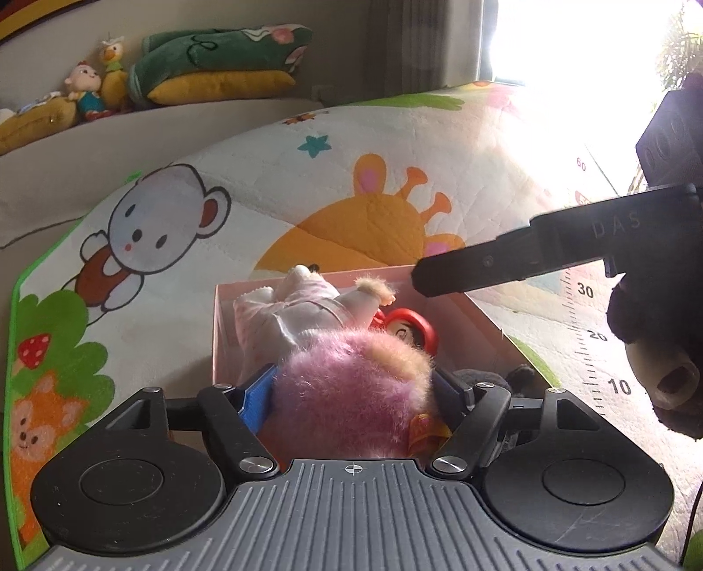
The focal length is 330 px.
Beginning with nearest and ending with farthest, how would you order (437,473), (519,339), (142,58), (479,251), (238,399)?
1. (437,473)
2. (238,399)
3. (479,251)
4. (519,339)
5. (142,58)

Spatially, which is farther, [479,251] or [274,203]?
[274,203]

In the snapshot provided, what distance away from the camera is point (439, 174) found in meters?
0.41

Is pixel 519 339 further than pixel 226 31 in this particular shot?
No

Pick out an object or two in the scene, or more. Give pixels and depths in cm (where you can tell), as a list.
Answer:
- play mat (360, 145): 41.2 cm
- red toy (413, 327): 24.7 cm
- pink cardboard box (352, 275)

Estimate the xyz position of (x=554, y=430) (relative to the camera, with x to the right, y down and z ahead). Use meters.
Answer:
(0.051, 0.036, 0.068)

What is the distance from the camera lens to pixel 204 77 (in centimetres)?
69.7

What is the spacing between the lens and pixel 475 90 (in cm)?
55.7

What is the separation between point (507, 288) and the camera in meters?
0.39

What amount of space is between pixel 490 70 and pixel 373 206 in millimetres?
678

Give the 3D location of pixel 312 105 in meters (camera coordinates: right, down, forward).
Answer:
(-0.134, -0.568, 0.892)

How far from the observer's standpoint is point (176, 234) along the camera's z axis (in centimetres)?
37.6

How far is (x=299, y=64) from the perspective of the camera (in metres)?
0.89

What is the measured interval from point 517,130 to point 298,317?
1.734 feet

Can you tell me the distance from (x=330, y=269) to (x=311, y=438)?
28.0 centimetres

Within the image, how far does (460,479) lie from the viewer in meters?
0.06

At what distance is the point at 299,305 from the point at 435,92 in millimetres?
647

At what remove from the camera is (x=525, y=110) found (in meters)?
0.50
